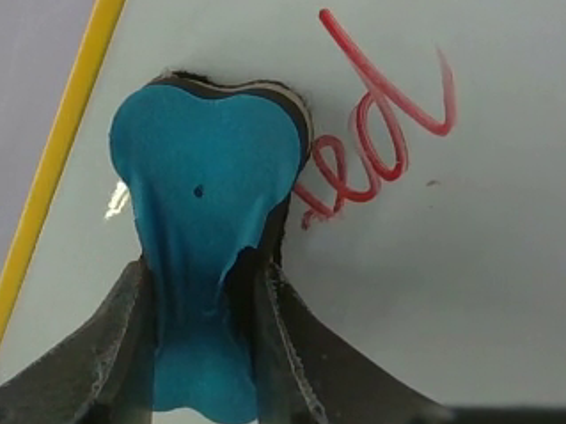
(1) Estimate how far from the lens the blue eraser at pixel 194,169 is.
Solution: 130 millimeters
